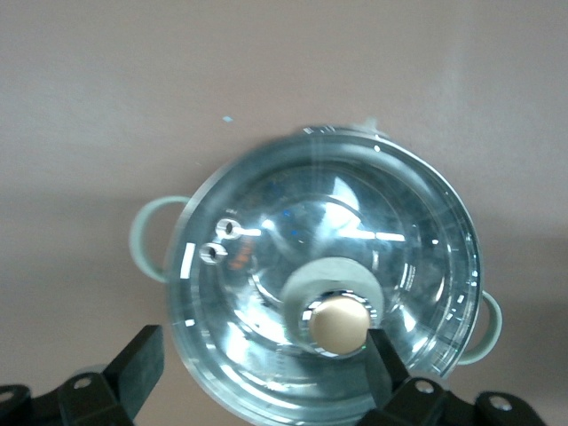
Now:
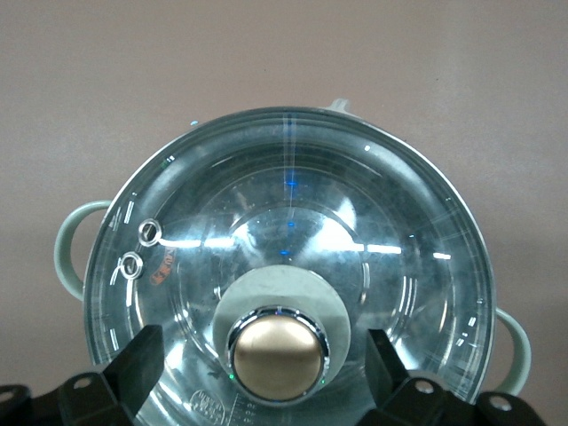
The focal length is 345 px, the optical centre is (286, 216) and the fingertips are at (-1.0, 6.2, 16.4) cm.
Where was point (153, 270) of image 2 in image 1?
[230, 257]
